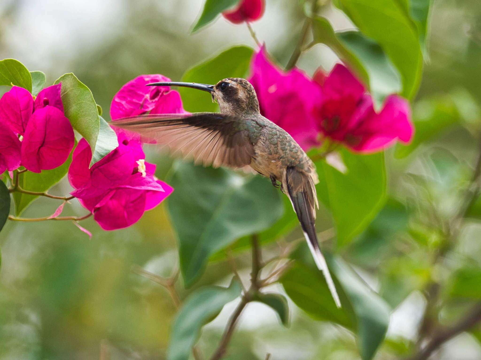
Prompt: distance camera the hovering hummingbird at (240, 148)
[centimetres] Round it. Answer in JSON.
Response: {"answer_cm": 30}

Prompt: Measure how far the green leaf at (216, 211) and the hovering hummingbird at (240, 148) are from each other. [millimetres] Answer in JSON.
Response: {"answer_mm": 44}

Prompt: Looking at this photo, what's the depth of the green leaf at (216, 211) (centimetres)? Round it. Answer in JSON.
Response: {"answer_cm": 33}

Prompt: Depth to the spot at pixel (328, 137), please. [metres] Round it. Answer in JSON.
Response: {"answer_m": 0.35}

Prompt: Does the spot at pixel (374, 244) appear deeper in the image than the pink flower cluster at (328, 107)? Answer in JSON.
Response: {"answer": true}

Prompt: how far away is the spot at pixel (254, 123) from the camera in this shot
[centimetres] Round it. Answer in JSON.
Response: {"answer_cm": 30}

